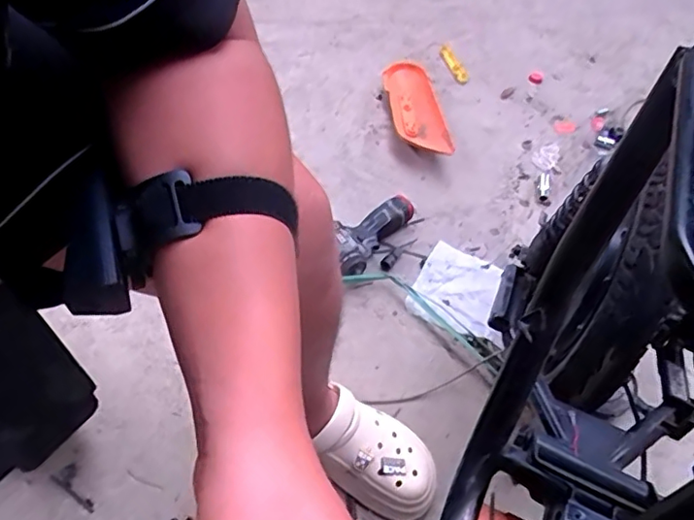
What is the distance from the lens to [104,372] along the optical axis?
839mm

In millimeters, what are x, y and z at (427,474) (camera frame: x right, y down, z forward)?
(106, 281, 746)

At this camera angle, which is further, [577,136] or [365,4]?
[365,4]

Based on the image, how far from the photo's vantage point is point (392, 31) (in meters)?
1.408

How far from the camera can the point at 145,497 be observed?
743 mm

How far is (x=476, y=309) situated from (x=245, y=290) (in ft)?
2.503

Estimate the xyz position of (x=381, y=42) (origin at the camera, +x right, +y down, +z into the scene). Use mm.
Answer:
(83, -517, 1351)

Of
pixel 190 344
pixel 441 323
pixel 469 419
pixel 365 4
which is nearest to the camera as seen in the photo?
pixel 190 344

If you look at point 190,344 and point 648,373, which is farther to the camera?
point 648,373

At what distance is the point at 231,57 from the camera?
1.019 feet

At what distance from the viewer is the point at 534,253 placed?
24.85 inches

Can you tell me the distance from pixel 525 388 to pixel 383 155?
76.8cm

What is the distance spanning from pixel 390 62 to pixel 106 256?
108.4 cm

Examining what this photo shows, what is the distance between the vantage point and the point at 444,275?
1.008 meters

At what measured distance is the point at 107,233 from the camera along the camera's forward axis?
0.295m

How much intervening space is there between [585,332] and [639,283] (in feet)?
0.247

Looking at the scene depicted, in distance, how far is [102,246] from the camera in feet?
0.962

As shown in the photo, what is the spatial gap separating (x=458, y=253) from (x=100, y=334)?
61.2 cm

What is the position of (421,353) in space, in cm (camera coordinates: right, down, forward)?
(12.2, 15.2, 92.6)

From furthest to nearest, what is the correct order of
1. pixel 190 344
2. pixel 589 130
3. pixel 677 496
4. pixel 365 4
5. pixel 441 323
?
pixel 365 4
pixel 589 130
pixel 441 323
pixel 677 496
pixel 190 344

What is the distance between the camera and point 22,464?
672 mm

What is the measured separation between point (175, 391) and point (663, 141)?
71.2 centimetres

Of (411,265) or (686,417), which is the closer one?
(686,417)
